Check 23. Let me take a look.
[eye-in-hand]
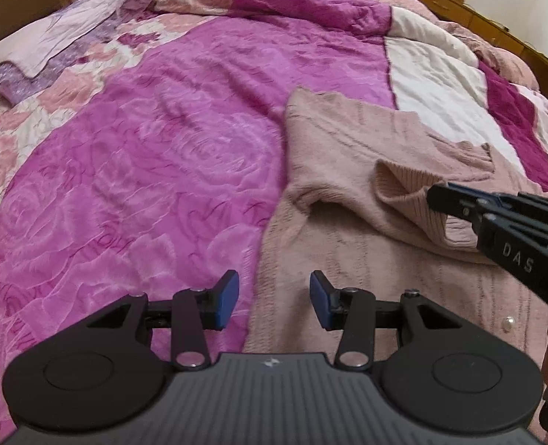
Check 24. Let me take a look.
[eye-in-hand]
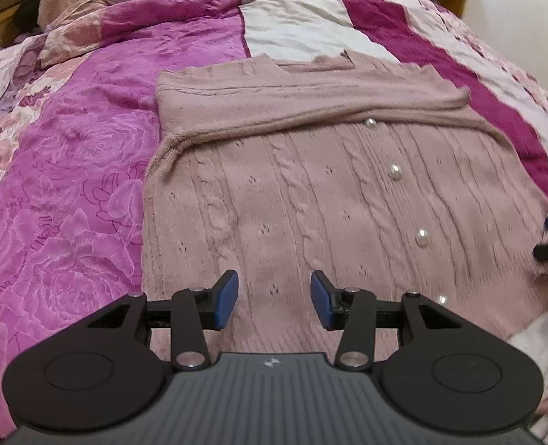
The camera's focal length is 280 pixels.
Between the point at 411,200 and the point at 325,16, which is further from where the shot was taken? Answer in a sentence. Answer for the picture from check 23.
From the camera's viewpoint, the farther of the point at 325,16 and the point at 411,200 is the point at 325,16.
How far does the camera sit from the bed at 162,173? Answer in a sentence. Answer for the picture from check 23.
From the lens, the bed at 162,173 is about 21.7 cm away.
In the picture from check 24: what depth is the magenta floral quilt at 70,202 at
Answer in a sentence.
The z-distance from the camera to the magenta floral quilt at 70,202 is 21.9 cm.
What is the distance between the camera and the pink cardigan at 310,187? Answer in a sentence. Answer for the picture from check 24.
From where the picture was taken, the pink cardigan at 310,187 is about 23.5 cm away.
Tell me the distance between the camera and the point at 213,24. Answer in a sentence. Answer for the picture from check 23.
The point at 213,24 has a depth from the camera of 48.6 cm.
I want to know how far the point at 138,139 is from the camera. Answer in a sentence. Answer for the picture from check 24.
The point at 138,139 appears at a camera distance of 27.1 cm.
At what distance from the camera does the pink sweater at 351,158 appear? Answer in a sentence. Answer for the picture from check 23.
Measured from the camera, the pink sweater at 351,158 is 23.4 cm away.
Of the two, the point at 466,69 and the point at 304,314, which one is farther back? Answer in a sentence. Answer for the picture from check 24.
Comparing the point at 304,314 and the point at 466,69, the more distant object is the point at 466,69.
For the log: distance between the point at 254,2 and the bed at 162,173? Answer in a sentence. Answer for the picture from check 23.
Taking depth into account, the point at 254,2 and the bed at 162,173 are 55.7 cm apart.
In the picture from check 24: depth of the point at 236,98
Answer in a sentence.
The distance between the lens and the point at 236,98 is 28.9 cm.
